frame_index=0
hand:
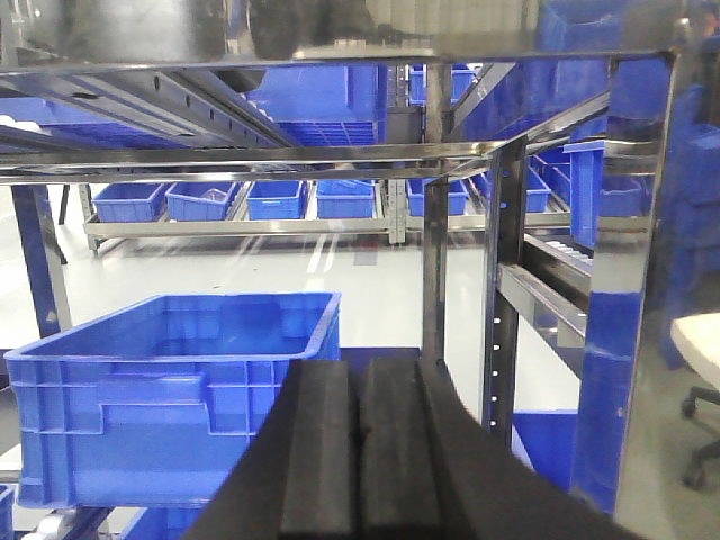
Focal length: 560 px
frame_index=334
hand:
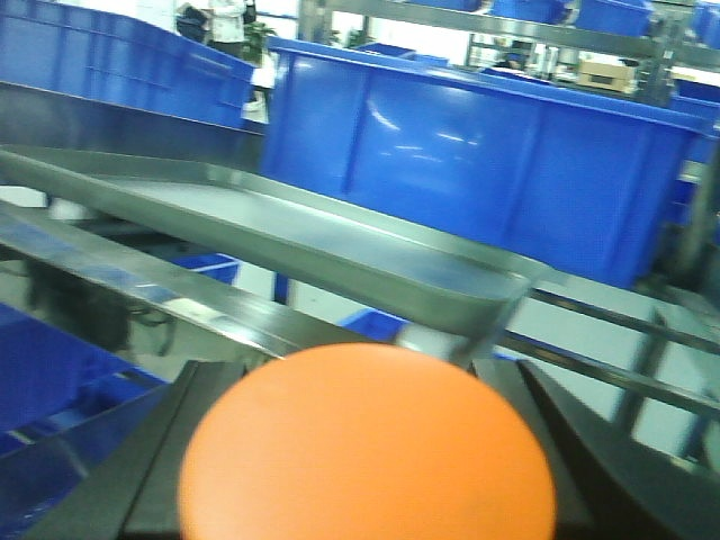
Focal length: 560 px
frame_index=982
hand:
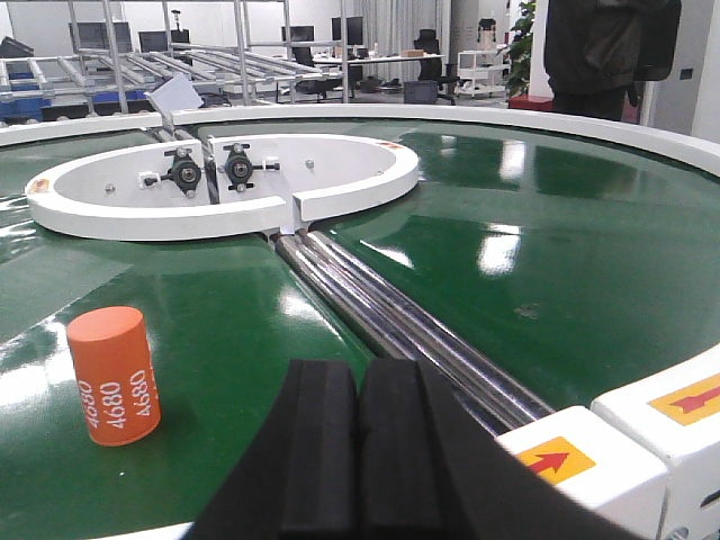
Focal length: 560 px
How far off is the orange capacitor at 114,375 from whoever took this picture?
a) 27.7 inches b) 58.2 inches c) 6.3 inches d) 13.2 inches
d

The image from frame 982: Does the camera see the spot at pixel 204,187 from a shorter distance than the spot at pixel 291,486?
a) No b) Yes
a

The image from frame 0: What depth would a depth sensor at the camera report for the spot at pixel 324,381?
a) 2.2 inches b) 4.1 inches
b

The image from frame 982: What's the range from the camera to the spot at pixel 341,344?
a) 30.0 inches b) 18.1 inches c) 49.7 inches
b

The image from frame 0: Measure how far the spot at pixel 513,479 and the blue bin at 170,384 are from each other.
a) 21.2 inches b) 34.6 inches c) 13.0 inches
a

